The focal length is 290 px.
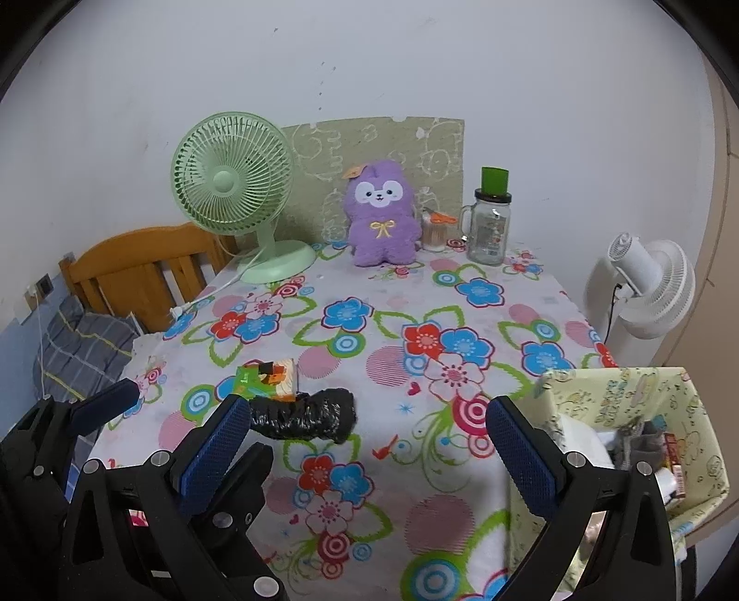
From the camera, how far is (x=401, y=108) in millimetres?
470

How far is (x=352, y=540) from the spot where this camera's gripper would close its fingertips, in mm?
149

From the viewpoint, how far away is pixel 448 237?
584 mm

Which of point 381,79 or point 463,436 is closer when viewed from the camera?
point 463,436

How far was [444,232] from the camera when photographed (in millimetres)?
555

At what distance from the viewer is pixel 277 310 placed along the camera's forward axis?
44.0 centimetres

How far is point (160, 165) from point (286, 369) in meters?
0.678

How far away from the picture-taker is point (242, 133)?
13.02 inches

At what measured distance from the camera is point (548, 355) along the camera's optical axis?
315 mm

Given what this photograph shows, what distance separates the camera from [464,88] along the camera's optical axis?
0.425 meters

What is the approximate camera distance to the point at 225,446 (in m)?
0.085

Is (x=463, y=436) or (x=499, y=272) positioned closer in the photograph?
(x=463, y=436)

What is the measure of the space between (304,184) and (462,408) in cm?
55.4

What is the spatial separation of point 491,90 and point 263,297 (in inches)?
24.93

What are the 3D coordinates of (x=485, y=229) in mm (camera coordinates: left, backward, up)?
(-217, -477, 162)

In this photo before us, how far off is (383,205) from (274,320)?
283 millimetres

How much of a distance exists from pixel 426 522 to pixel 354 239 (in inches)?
18.45

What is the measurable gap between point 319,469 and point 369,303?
26.6 cm

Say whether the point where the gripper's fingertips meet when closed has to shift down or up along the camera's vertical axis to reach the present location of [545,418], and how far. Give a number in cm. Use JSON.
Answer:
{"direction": "down", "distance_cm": 3.0}

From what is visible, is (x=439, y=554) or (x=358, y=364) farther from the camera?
(x=358, y=364)

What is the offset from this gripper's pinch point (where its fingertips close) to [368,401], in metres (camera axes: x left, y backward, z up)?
(0.000, -0.162, -0.052)

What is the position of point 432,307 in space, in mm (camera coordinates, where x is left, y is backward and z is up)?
(-96, -418, 15)

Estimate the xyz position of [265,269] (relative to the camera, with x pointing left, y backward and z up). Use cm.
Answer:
(19.6, -52.0, 9.2)

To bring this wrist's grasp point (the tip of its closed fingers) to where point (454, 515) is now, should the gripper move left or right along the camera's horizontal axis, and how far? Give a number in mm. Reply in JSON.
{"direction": "right", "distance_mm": 70}

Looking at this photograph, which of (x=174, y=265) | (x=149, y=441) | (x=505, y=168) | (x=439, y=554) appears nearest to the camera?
(x=439, y=554)

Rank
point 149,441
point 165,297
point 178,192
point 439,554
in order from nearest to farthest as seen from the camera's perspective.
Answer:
point 439,554 → point 149,441 → point 178,192 → point 165,297

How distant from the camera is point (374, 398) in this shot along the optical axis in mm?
294
